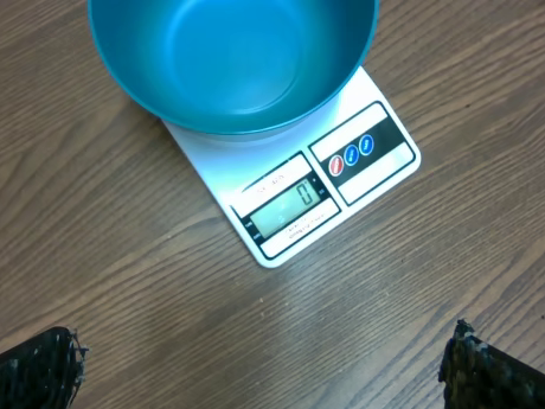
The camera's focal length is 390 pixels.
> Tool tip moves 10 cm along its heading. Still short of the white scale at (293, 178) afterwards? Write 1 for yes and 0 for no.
1
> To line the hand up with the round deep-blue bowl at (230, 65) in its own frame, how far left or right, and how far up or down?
left: 2.5 cm; up: 4.6 cm
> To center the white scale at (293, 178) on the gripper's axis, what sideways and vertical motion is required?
right: 2.2 cm; down: 3.1 cm
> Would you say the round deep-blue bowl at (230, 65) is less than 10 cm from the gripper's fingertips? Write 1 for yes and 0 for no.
0
